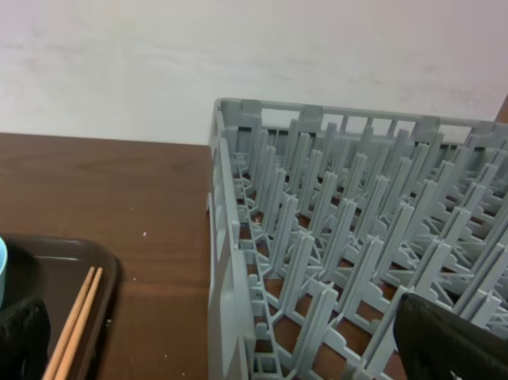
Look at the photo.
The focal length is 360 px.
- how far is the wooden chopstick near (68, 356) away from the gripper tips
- 20.1 cm
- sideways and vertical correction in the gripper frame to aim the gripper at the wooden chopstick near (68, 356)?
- left by 10.2 cm, then down by 13.5 cm
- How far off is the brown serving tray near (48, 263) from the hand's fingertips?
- 29.2 cm
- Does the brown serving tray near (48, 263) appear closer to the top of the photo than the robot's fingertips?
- yes
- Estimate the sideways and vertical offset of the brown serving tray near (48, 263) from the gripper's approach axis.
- left by 15.8 cm, then down by 12.8 cm
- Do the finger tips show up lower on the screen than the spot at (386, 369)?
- no
